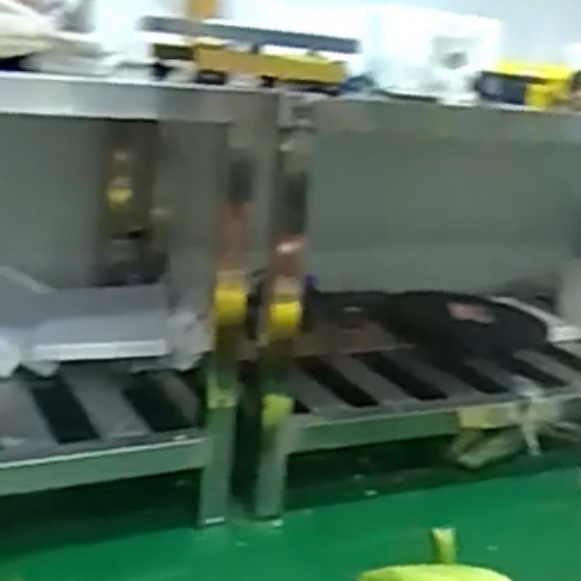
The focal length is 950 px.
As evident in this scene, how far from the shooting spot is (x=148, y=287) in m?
2.254

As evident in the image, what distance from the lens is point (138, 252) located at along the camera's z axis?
2363mm

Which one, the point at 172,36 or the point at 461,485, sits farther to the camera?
the point at 461,485

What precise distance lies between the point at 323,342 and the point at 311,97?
0.913 meters

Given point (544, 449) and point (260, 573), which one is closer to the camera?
point (260, 573)

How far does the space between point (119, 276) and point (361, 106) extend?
0.878 m

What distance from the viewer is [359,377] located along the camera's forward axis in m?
2.199

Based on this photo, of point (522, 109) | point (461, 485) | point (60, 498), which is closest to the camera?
point (60, 498)

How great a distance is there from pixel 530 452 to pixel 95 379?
3.085ft

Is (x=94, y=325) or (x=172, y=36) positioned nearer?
(x=172, y=36)

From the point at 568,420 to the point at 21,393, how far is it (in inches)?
45.75

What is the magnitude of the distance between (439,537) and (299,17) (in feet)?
4.158

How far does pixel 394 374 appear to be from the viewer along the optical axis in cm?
225.8

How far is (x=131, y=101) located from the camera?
1314 millimetres

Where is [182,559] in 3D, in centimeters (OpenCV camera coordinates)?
(-18.0, 44.9, 164.7)

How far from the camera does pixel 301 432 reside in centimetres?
177.7

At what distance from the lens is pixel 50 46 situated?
54.69 inches

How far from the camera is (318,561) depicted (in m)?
1.649

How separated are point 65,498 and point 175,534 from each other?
214mm

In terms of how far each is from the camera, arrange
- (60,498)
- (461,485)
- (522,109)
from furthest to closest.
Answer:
(461,485)
(522,109)
(60,498)

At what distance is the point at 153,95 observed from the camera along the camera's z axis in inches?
53.71

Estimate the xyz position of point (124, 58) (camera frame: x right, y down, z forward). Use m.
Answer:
(-0.326, -0.456, 1.845)

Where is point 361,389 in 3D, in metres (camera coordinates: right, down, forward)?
(0.163, 0.227, 2.206)
